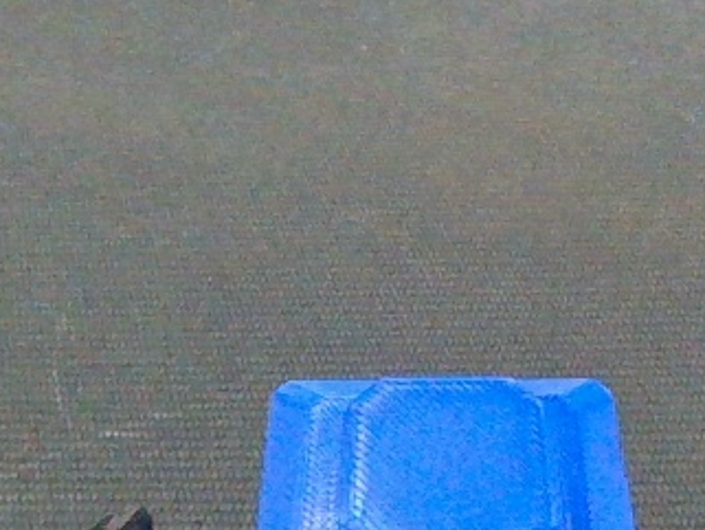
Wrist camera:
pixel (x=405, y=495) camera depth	86 millimeters
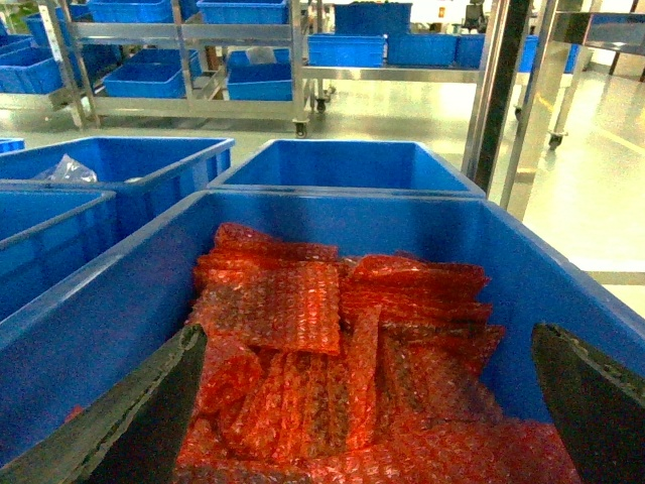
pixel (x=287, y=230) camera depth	498 millimeters
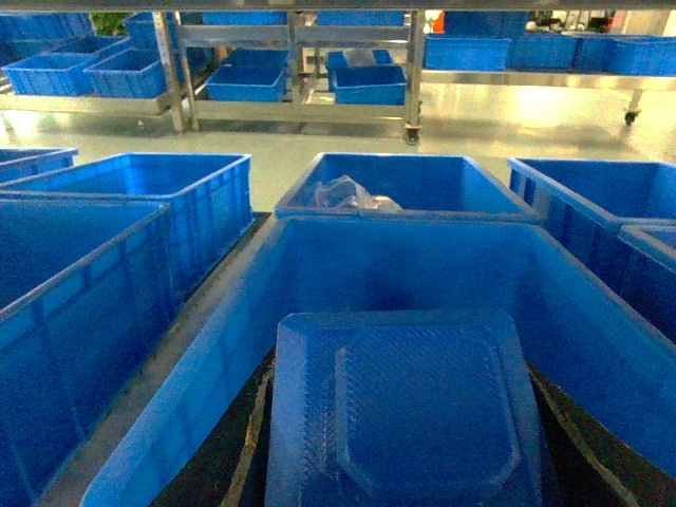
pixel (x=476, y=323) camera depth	74 millimeters
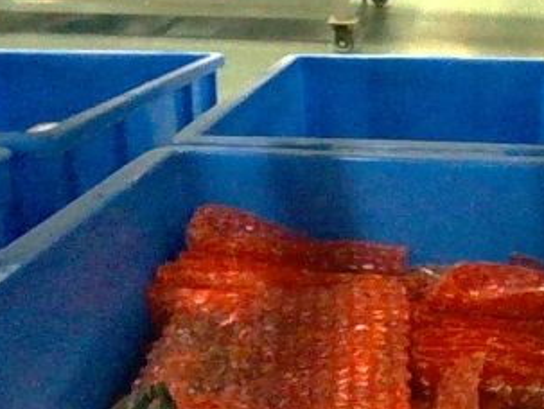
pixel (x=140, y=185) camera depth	438 millimeters
